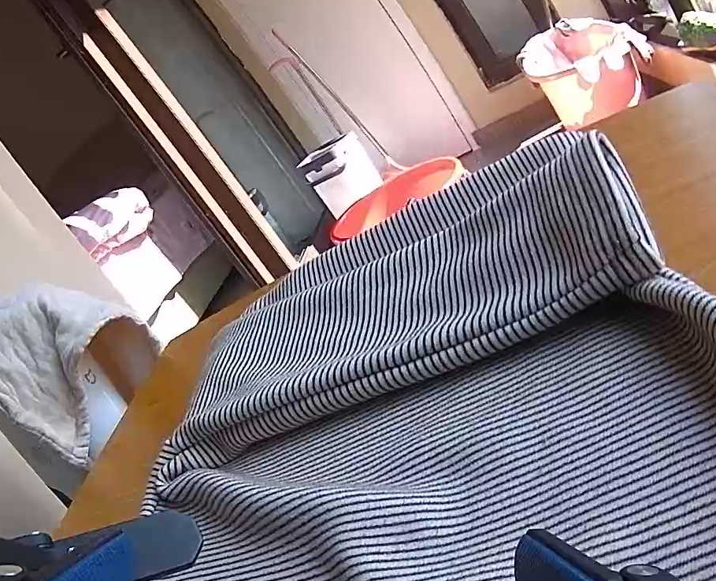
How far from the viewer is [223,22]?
2343mm

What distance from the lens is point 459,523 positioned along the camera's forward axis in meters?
0.19

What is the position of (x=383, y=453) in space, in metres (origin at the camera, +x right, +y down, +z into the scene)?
(0.011, 0.069, 0.243)

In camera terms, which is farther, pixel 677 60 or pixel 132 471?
pixel 677 60

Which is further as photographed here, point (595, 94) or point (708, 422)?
point (595, 94)

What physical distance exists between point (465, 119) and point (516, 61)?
352 millimetres

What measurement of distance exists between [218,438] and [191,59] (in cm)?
244.8

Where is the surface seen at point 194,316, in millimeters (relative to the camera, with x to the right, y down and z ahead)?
(-684, 101, 2419)

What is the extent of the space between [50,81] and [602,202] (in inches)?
78.63

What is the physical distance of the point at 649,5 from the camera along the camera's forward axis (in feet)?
5.87

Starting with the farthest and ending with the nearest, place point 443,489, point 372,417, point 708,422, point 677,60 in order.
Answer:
point 677,60
point 372,417
point 443,489
point 708,422

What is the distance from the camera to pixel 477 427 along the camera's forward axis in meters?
0.23

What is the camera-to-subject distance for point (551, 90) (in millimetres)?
1899

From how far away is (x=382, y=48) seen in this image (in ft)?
7.72

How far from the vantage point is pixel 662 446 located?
0.17m

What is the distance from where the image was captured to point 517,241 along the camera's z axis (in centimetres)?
28.3

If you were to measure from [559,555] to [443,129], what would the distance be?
2.52 m

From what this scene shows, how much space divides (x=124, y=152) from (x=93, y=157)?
13.1 centimetres

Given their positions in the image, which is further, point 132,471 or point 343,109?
point 343,109

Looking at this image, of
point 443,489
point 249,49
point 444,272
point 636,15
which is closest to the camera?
point 443,489

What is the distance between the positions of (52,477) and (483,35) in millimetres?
2366

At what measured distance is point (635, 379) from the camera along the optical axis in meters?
0.20

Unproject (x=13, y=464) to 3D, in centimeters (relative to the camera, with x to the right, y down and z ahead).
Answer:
(-46.4, 21.9, 66.9)
